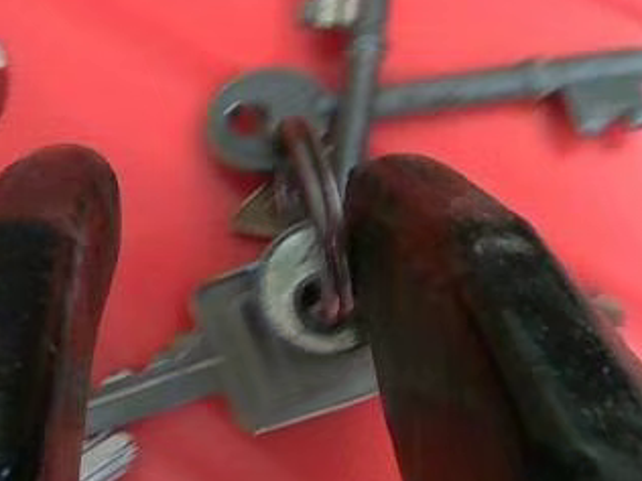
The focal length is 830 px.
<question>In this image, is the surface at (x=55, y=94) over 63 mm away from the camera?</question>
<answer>Yes.</answer>
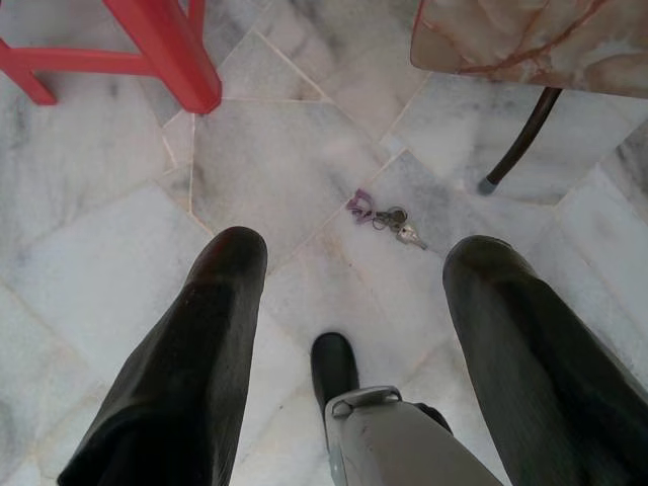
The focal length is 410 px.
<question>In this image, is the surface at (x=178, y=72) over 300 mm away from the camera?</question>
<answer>Yes.</answer>
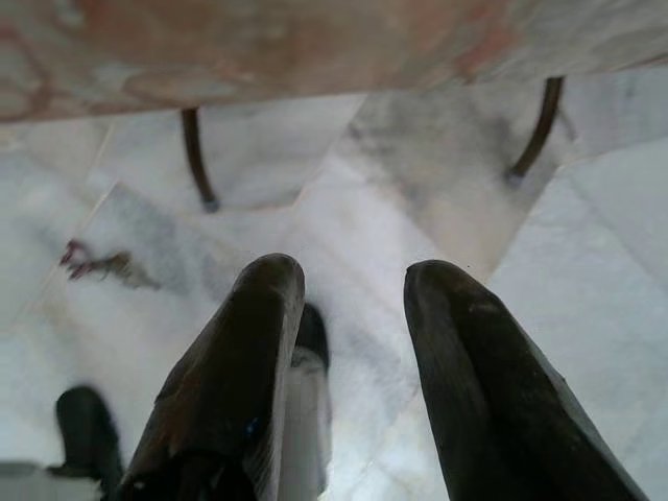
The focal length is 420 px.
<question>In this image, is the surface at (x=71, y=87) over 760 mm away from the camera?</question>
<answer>No.</answer>
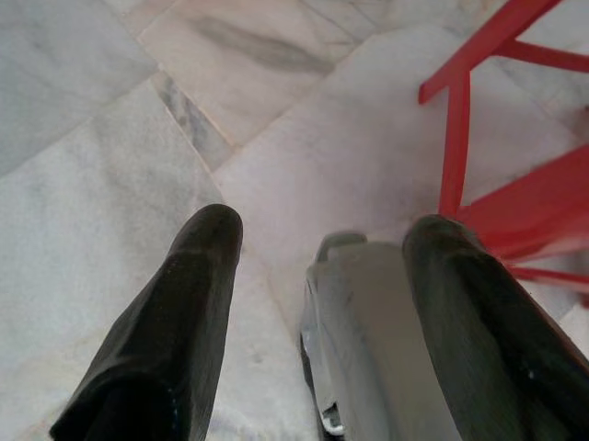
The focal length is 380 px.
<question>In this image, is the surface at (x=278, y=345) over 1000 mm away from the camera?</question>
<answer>No.</answer>
